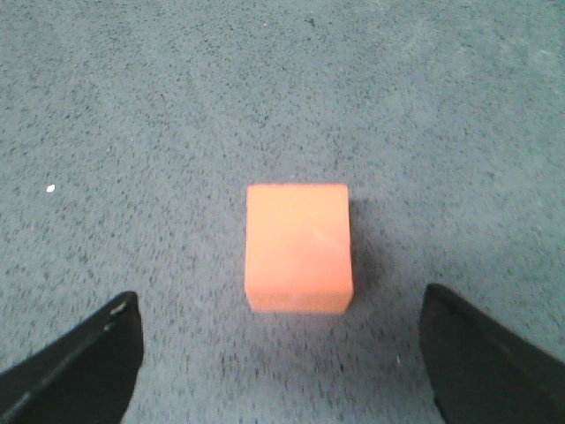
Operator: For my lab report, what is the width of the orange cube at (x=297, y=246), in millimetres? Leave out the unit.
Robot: 58
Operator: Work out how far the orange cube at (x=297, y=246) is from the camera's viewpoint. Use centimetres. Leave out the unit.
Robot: 24.0
